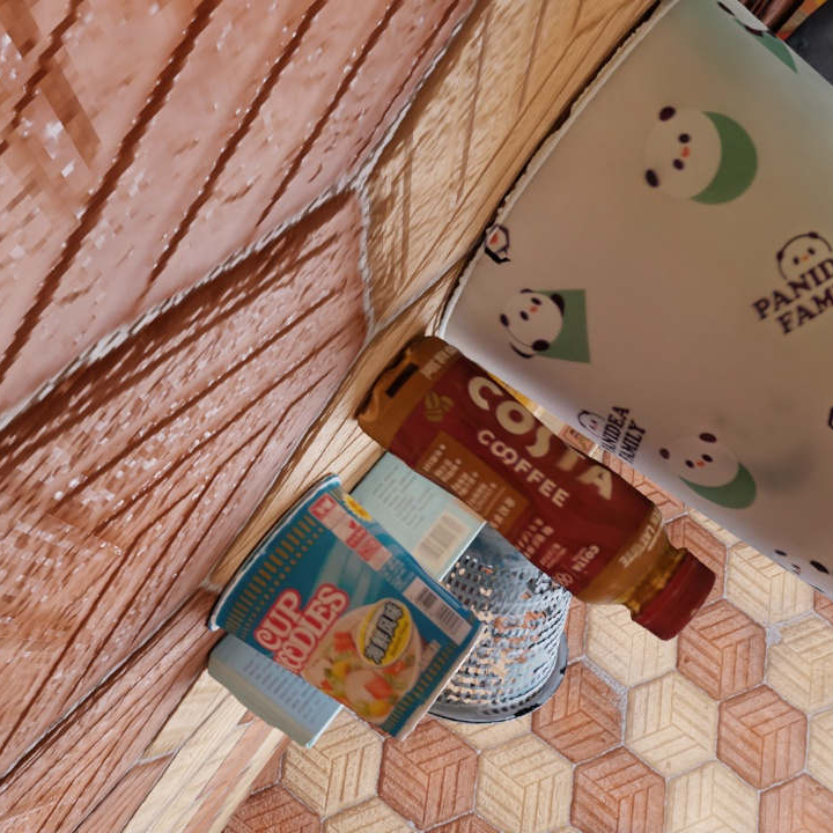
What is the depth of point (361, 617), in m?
0.601
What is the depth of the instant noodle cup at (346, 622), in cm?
52.8
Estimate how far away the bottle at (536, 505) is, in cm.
48.9
